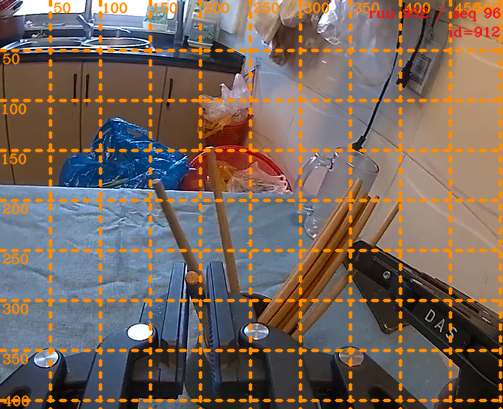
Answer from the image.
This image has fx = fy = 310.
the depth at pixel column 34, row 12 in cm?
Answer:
Approximately 119.0 cm.
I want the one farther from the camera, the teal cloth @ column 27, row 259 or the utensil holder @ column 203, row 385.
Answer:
The teal cloth.
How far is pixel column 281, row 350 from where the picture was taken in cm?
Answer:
Approximately 7.5 cm.
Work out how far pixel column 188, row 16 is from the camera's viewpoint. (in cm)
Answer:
Approximately 147.3 cm.
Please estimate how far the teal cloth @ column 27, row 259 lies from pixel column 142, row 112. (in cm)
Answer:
Approximately 110.0 cm.
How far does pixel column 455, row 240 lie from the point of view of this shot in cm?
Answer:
Approximately 49.0 cm.
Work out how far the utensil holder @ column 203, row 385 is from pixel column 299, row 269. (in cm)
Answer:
Approximately 12.8 cm.
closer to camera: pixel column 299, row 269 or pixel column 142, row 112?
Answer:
Pixel column 299, row 269.
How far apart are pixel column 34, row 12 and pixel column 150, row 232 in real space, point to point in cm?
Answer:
Approximately 177.7 cm.
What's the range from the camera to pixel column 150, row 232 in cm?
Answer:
Approximately 41.9 cm.
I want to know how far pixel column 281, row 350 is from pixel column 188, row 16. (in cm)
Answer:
Approximately 181.0 cm.
